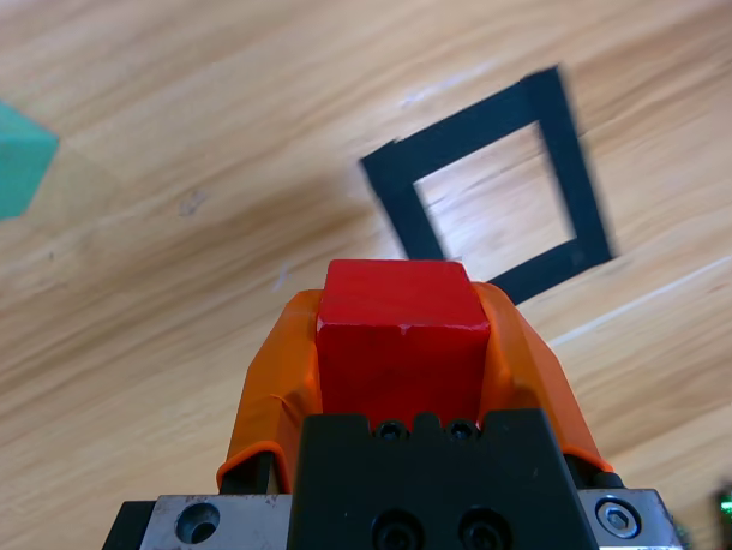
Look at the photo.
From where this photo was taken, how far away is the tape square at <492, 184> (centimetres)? 22.9 centimetres.
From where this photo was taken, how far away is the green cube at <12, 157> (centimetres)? 17.7 centimetres.
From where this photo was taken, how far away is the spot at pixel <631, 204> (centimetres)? 23.9 centimetres.
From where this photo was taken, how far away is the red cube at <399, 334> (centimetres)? 10.8 centimetres.
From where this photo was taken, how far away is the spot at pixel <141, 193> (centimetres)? 21.4 centimetres.
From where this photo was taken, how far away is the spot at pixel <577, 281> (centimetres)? 24.7 centimetres.
